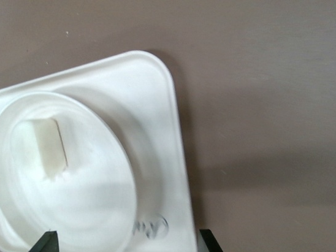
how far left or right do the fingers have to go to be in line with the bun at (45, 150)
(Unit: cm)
Left 9 cm.
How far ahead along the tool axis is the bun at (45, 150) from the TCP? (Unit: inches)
About 3 in.
